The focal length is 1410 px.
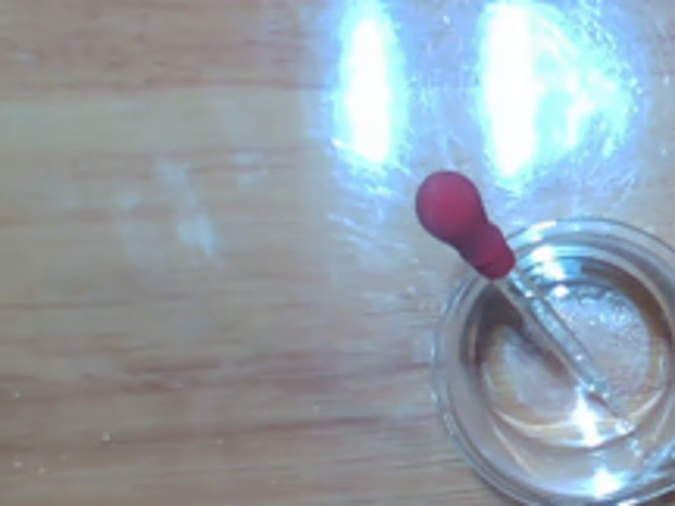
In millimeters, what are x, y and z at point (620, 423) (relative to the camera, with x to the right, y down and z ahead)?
(84, 51, 414)

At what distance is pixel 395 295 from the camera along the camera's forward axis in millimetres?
426

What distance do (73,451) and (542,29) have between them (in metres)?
0.19

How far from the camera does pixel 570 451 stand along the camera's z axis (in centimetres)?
41.5

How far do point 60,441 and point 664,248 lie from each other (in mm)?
190

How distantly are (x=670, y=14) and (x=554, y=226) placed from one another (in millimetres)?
72

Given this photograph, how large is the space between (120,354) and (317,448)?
65mm

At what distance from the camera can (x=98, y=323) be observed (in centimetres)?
43.8

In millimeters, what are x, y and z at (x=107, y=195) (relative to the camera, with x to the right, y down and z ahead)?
(-68, -17, 439)

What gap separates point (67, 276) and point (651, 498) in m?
0.19

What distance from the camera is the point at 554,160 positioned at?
42.0 cm

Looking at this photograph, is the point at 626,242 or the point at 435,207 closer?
the point at 435,207

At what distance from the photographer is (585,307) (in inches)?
16.42

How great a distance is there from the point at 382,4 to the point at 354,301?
8.9 centimetres

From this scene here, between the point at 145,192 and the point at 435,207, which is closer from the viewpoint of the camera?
the point at 435,207

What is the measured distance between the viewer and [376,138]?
0.43 m

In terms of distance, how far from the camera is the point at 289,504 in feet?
1.40

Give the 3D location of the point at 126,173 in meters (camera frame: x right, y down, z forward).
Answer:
(-0.062, -0.023, 0.438)

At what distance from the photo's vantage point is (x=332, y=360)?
1.403 ft

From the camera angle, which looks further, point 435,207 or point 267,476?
point 267,476

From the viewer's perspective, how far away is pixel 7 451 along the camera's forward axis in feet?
1.44
